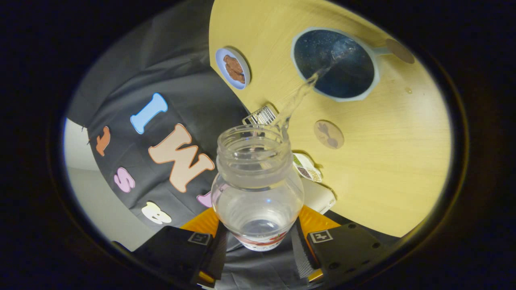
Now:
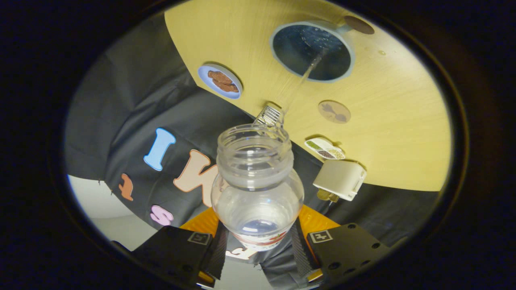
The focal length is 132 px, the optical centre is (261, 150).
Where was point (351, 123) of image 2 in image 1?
[340, 151]
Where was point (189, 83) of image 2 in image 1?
[204, 61]
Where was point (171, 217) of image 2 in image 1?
[132, 184]
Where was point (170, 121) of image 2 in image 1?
[170, 90]
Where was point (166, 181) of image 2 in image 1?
[142, 146]
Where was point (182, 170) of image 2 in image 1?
[161, 140]
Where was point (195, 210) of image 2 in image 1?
[159, 184]
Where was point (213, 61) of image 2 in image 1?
[234, 47]
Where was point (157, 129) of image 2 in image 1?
[155, 94]
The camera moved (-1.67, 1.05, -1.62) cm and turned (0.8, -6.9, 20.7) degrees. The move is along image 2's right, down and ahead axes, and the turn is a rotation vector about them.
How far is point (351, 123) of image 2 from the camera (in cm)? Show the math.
In image 1: (340, 151)
Lens distortion: too large to triangulate
Depth ≈ 28.8 cm
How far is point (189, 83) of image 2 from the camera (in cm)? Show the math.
In image 1: (204, 61)
Lens distortion: too large to triangulate
Depth ≈ 65.1 cm
